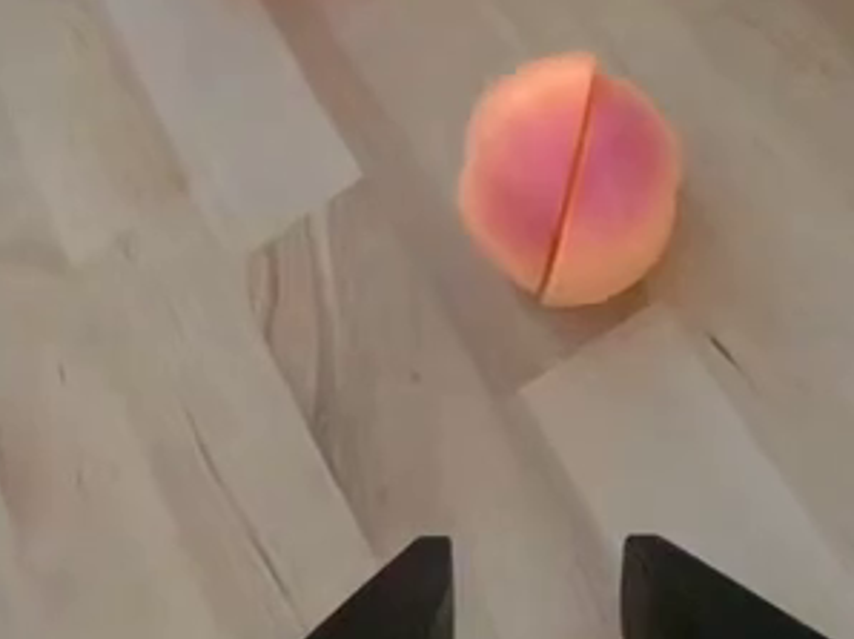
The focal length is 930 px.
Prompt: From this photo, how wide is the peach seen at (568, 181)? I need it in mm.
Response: Approx. 51 mm

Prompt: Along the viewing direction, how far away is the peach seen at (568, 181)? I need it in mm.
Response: Approx. 193 mm

